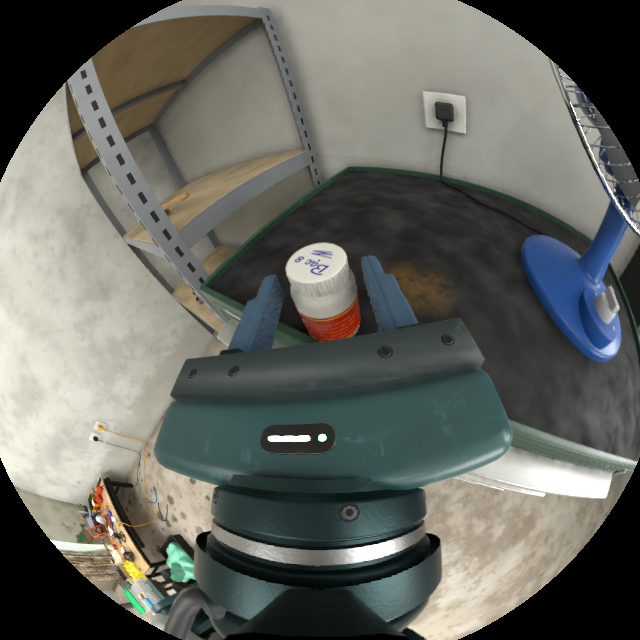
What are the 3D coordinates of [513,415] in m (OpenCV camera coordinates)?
(0.147, 0.073, 0.099)

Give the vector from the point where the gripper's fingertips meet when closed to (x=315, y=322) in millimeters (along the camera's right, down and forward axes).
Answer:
(-4, 33, -5)

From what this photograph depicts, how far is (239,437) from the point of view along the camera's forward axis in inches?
1.86

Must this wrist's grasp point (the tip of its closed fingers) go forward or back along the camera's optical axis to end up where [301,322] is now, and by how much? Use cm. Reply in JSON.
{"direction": "forward", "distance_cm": 4.3}

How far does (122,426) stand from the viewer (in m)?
0.879

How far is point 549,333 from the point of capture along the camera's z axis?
0.389 ft

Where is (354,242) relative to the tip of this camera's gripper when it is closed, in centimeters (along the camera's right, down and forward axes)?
(4.2, -6.4, 9.6)

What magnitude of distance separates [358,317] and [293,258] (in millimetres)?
68

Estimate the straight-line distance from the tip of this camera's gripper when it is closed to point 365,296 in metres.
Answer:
0.062

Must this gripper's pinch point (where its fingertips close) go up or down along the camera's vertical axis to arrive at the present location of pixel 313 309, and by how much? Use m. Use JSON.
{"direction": "down", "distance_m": 0.025}

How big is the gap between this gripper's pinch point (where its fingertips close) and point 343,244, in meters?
0.119

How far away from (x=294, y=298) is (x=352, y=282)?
0.130 feet

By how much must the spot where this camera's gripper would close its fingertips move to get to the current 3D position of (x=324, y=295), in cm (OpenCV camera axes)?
(0.2, 1.7, -2.4)

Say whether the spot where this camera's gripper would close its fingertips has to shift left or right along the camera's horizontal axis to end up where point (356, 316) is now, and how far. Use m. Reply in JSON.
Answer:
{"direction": "right", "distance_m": 0.027}

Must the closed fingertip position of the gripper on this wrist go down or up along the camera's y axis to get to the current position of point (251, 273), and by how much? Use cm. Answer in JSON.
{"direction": "up", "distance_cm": 2.8}

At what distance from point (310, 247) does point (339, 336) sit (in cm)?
6.9

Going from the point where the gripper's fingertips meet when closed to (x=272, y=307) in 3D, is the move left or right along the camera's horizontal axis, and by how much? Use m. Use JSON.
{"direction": "left", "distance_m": 0.030}

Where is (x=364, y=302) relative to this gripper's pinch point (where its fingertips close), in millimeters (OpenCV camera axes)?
(40, 15, 40)

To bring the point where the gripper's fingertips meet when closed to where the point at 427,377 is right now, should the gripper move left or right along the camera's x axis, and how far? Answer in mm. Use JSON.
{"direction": "right", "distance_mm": 29}

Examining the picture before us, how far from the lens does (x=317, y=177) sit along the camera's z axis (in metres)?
0.487
